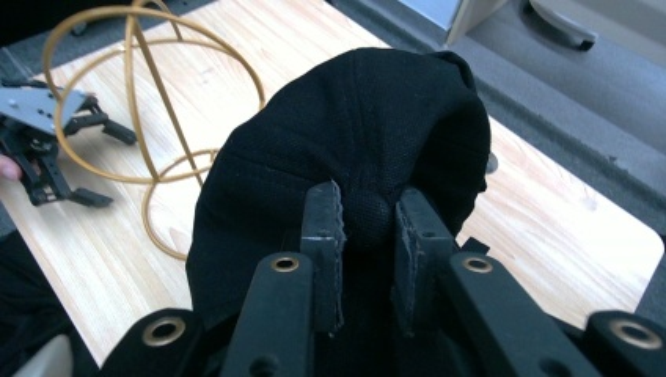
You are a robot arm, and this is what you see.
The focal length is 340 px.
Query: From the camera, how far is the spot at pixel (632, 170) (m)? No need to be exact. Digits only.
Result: 1.3
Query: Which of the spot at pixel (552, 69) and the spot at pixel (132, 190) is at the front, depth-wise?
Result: spot at pixel (132, 190)
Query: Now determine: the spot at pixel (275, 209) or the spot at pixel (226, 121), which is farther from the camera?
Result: spot at pixel (226, 121)
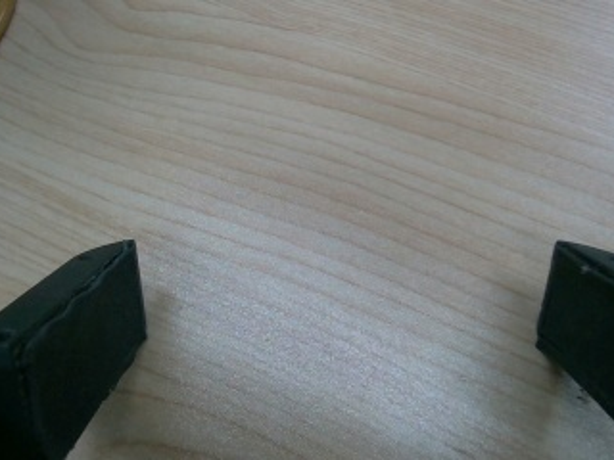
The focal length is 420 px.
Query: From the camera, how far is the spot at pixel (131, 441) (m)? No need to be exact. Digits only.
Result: 0.1
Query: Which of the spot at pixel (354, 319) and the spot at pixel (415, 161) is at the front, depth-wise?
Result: spot at pixel (354, 319)
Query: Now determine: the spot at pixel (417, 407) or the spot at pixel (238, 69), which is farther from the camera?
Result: spot at pixel (238, 69)
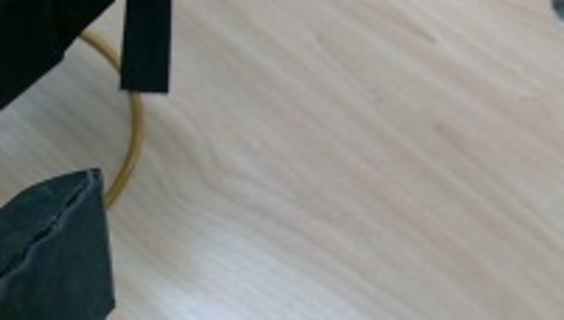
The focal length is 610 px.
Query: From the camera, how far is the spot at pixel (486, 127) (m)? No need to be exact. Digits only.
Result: 0.4
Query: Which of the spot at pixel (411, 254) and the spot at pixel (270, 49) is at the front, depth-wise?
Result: spot at pixel (411, 254)
